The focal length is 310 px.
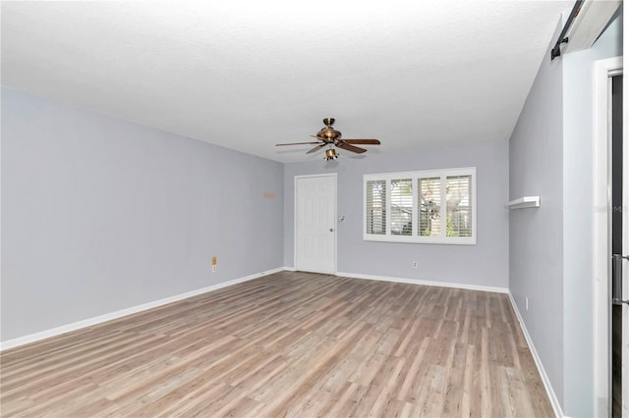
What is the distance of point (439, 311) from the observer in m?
3.99

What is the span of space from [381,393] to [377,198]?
13.6 feet

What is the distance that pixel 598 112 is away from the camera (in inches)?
67.6

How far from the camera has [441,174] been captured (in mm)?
5359

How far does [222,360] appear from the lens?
266cm

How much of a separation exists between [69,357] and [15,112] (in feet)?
7.80

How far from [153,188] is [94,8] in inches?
108

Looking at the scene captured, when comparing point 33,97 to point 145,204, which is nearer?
point 33,97

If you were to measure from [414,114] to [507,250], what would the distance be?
2857 mm

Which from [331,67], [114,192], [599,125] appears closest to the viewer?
[599,125]

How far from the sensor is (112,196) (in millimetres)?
3750

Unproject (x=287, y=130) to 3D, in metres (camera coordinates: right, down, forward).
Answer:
(-0.38, -1.11, 4.30)

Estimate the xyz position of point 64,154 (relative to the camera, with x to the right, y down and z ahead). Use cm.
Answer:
(-271, -59, 332)

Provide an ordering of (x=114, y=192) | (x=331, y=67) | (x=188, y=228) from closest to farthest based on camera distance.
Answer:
(x=331, y=67) < (x=114, y=192) < (x=188, y=228)

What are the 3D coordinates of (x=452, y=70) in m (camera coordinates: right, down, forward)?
(1.14, -1.15, 2.54)

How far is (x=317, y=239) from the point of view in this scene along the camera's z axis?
6.59m

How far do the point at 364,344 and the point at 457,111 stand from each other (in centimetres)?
279

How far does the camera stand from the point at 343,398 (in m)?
2.12

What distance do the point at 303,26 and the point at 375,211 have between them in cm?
439

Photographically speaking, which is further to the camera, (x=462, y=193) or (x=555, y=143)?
(x=462, y=193)

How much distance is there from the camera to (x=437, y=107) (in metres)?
3.42

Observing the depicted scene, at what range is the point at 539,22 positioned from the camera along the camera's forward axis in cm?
191

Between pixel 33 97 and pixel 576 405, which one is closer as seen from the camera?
pixel 576 405
